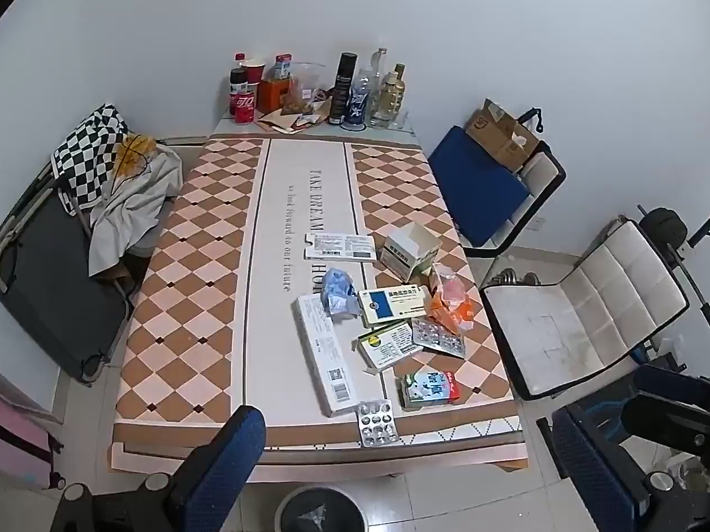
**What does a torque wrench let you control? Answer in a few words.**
How tightly a bolt is turned.

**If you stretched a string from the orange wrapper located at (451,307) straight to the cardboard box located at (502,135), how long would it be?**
81.3cm

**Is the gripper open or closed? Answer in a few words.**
It's open.

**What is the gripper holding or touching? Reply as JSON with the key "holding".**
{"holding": null}

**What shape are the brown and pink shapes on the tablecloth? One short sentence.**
They are diamond-shaped.

